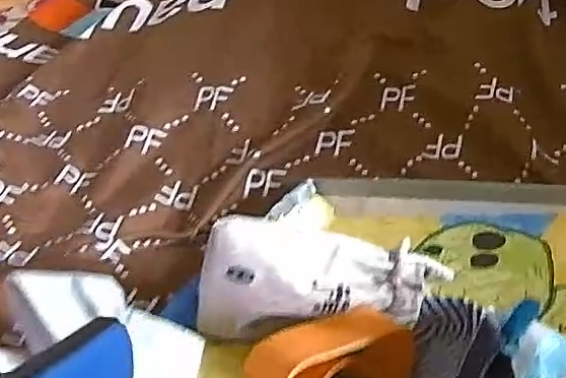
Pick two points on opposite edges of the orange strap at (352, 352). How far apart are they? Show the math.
Physical size ≈ 9.4 cm
Opposite edges: (242, 370), (413, 343)
Size in the image = √((413 - 242)² + (370 - 343)²) = 173 px
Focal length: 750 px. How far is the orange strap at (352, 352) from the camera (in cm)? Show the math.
Depth = focal length × physical size / size in the image = 750 × 9.4 / 173 = 40.8 cm
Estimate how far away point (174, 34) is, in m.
0.754
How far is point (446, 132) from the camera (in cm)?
63.7
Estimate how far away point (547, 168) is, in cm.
58.0
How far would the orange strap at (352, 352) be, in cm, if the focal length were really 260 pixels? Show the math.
Depth = focal length × physical size / size in the image = 260 × 9.4 / 173 = 14.1 cm
